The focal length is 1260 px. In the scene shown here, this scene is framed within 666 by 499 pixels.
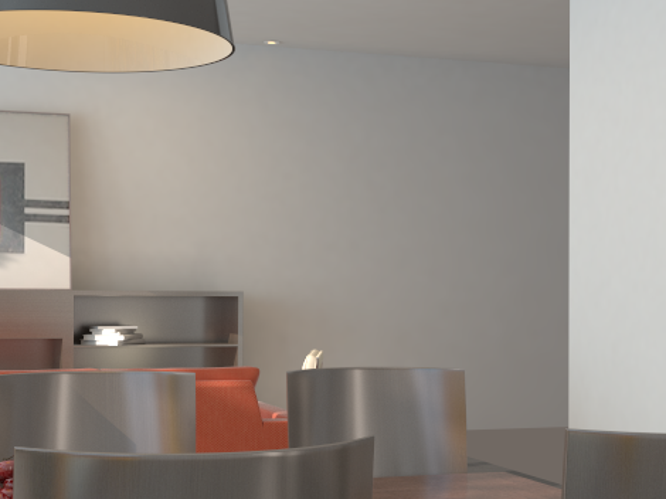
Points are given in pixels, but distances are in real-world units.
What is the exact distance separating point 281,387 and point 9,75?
10.6 feet

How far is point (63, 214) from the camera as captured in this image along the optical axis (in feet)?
30.7

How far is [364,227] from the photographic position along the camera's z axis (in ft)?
34.2

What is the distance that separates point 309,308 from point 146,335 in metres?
1.38

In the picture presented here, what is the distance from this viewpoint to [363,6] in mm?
8742

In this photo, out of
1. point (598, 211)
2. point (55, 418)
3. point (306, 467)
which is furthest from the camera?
point (598, 211)

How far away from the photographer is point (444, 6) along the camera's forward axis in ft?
28.6

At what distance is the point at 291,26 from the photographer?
9.41 m

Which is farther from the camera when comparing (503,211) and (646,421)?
(503,211)

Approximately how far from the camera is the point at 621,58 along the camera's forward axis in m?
6.60

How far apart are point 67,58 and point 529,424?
8.80 m

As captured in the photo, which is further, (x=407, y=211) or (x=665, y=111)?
(x=407, y=211)

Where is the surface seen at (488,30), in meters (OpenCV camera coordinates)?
(1.17, -1.65, 9.50)

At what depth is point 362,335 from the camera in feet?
34.0

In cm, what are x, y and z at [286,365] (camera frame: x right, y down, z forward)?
(-37, 93, 1016)

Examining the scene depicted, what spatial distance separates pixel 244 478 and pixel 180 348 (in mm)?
8316

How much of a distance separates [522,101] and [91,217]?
385 cm

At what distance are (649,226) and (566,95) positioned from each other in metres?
4.91

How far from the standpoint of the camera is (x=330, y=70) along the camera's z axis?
10357 mm

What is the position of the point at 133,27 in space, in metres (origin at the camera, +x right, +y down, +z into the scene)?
(-0.40, -0.45, 2.54)

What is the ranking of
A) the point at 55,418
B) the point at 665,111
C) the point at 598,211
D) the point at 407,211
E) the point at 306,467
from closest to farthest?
the point at 306,467 < the point at 55,418 < the point at 665,111 < the point at 598,211 < the point at 407,211

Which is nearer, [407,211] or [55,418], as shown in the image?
[55,418]

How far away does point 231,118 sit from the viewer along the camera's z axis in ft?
33.1
